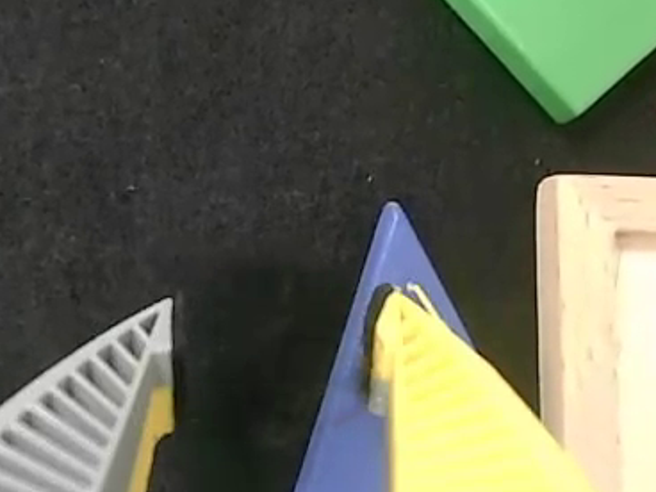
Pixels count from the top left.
The spot at (234, 237) sits 14 cm from the camera.
The spot at (467, 36) lies at a distance from the spot at (649, 325) of about 6 cm.
The depth at the spot at (47, 216) is 14 cm.
The estimated distance from the spot at (234, 237) to the spot at (380, 159) is 3 cm.
